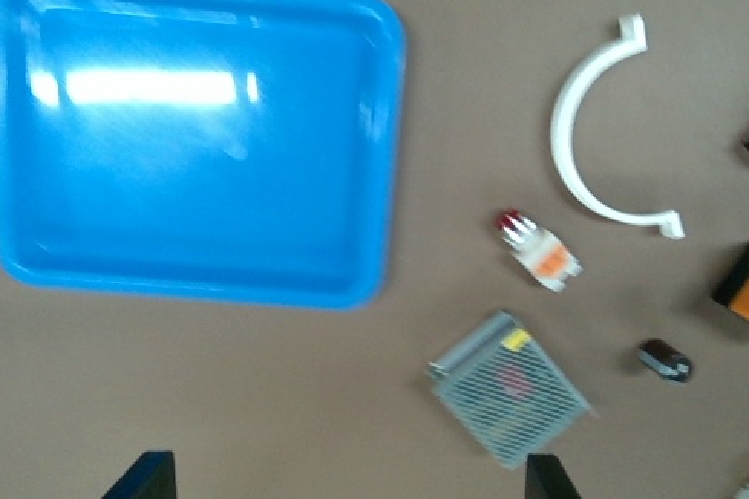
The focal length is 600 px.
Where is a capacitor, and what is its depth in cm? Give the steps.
Position in the image: (662, 362)
Opposite edges: (641, 345), (689, 377)
Apparent size = √((689 − 641)² + (377 − 345)²) = 58 px
Actual size ≈ 5.2 cm
Depth = focal length × actual size / apparent size = 600 × 5.2 / 58 = 53.8 cm
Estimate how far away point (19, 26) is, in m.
0.481
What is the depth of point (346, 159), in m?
0.529
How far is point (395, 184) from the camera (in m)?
0.537
